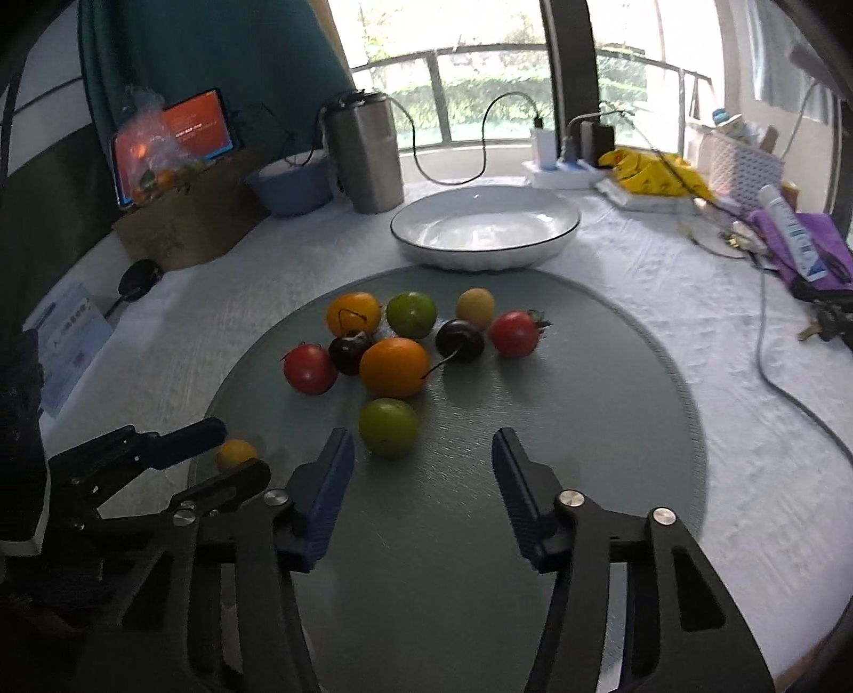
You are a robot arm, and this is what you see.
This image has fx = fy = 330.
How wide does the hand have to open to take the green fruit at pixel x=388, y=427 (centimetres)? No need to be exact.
3 cm

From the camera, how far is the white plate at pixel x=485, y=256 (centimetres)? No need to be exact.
22 cm

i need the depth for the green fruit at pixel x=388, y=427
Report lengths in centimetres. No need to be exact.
15 cm

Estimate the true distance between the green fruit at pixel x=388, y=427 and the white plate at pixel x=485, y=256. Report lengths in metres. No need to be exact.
0.14 m

